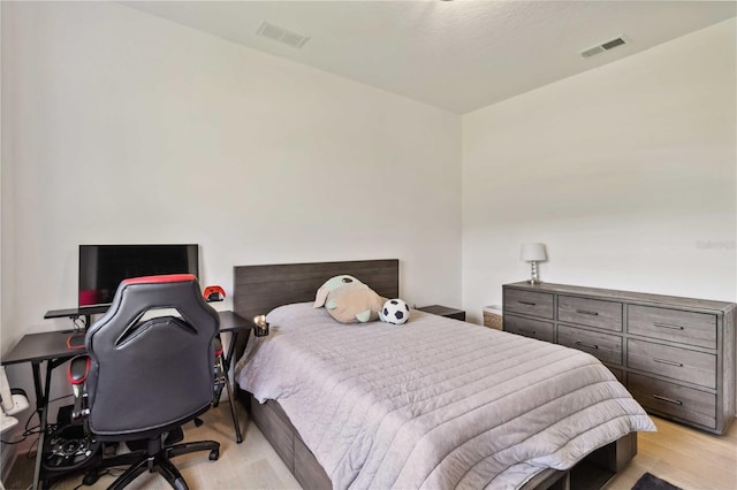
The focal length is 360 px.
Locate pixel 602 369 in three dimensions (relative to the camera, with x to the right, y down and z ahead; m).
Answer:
(1.29, 0.69, 1.96)

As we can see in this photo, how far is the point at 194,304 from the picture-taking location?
1.71 meters

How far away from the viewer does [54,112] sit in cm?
223

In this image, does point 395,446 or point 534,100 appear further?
point 534,100

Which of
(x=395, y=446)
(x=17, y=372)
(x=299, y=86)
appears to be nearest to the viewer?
(x=395, y=446)

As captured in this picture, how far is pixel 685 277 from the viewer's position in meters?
2.81

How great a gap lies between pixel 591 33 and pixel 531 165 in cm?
135

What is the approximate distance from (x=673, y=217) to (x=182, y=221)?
3839 mm

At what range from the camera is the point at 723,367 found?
234cm

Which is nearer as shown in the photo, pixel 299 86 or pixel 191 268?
pixel 191 268

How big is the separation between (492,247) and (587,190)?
3.86 ft

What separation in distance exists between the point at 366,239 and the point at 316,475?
2.31 m

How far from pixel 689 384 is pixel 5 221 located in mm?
4411

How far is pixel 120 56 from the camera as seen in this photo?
7.99 ft

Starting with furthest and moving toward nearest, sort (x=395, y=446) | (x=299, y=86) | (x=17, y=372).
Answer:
(x=299, y=86)
(x=17, y=372)
(x=395, y=446)

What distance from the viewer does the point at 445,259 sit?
4375mm

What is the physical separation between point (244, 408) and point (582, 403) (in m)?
2.27

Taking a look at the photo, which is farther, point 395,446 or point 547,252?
point 547,252

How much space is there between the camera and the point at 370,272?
3.62 metres

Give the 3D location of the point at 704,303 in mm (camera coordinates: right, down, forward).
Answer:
(2426, 420, 2584)

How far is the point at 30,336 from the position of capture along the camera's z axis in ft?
6.89

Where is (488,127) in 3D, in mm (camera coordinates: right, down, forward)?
(1429, -1402, 4246)

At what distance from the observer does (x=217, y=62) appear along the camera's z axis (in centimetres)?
280
